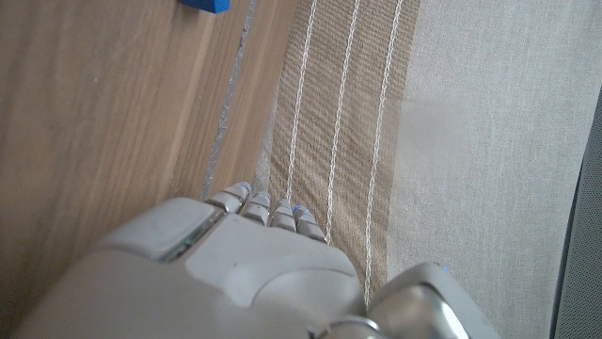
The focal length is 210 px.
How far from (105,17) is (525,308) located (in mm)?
907

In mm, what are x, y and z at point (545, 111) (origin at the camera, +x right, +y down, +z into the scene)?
(603, -152, 528)

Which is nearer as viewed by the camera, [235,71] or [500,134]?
[235,71]

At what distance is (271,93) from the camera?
0.522 metres

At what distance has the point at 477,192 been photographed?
543 mm

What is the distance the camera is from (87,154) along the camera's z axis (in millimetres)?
110

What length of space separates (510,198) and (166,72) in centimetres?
75.4

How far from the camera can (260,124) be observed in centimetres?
50.3

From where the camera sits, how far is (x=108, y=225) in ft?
0.430

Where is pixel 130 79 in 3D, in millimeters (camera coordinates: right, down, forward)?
(-105, -54, 126)

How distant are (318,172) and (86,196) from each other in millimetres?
446

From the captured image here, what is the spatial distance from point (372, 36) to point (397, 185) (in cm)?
34.7

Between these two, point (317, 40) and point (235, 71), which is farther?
point (317, 40)

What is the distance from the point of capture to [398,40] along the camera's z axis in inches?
20.47

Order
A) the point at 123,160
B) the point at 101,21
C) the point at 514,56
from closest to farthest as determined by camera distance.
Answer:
1. the point at 101,21
2. the point at 123,160
3. the point at 514,56

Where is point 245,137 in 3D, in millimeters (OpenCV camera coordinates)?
(-112, -69, 404)

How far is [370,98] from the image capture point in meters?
0.527

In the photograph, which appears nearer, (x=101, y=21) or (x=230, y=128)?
(x=101, y=21)

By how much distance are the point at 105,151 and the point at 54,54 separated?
47 mm

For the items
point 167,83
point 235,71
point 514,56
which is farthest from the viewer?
point 514,56

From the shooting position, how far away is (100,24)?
10.4 cm

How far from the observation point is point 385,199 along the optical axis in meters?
0.541

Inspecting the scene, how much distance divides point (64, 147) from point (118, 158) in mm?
31
